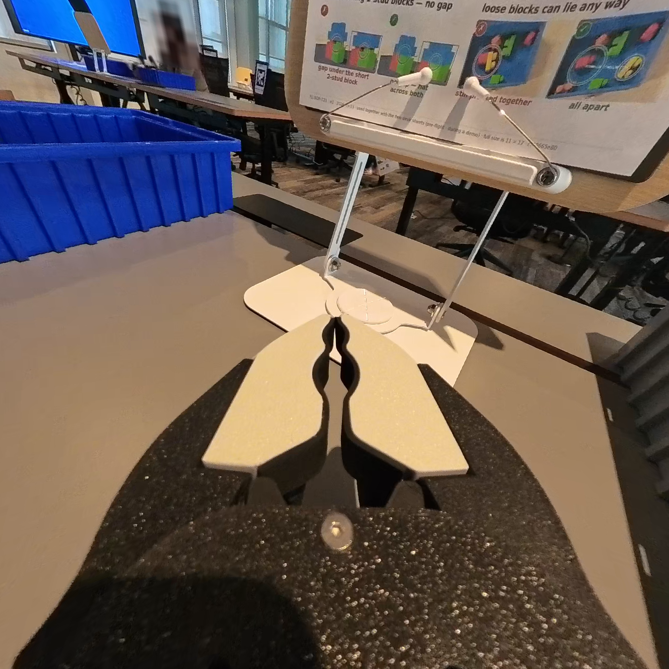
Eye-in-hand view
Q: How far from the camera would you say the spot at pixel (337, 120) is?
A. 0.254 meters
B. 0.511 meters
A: A
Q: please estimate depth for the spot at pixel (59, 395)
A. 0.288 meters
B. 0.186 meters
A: B
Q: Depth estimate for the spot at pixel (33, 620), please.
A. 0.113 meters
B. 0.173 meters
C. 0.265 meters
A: A
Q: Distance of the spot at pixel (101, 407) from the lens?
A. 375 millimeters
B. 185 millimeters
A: B
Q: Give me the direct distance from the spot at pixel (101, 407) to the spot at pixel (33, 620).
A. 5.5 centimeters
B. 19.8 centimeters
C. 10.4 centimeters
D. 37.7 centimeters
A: C
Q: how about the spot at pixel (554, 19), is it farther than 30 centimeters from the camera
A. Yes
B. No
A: B
